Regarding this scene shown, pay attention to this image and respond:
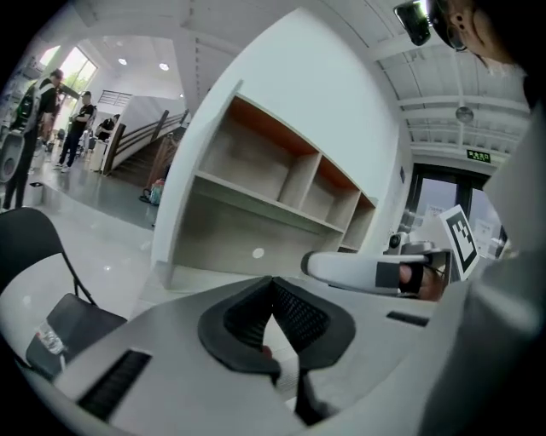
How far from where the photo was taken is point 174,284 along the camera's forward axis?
1.014ft

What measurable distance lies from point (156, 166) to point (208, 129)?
3347 mm

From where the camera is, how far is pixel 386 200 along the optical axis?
1.095 metres

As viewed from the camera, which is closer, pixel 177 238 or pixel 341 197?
pixel 177 238

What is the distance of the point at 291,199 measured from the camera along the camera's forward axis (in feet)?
1.448

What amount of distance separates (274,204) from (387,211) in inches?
61.71

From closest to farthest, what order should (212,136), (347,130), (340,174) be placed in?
(212,136) < (340,174) < (347,130)

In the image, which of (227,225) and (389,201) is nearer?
(227,225)

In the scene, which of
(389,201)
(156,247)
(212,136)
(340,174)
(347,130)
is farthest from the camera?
(389,201)

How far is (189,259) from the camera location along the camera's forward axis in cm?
41.6

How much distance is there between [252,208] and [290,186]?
16.2 centimetres

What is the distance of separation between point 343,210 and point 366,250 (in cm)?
93.4

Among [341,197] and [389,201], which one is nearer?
[341,197]

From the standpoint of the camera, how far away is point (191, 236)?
40.3cm

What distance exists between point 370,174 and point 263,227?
87.1 centimetres

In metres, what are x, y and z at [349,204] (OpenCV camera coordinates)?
(0.375, -0.054, 0.564)

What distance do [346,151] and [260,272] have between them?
78.8 centimetres

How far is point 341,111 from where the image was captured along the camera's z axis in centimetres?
52.7

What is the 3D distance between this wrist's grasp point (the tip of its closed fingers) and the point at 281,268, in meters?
0.558

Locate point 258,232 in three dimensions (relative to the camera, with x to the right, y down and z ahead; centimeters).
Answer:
(-5.2, 7.0, 51.7)

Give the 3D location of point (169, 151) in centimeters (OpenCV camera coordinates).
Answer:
(-265.3, -168.7, 260.9)

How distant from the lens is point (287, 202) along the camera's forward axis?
0.459m

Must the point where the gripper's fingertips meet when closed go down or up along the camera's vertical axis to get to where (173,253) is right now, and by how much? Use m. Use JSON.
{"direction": "down", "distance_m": 0.042}

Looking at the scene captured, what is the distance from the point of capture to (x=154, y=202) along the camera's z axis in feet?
6.015

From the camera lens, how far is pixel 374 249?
49.95 inches

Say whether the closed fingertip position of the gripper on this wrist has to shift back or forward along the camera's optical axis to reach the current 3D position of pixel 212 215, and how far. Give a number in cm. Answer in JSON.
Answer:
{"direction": "forward", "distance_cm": 30.9}

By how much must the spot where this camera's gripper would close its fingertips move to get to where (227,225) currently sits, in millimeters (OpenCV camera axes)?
(-169, -19, 342)
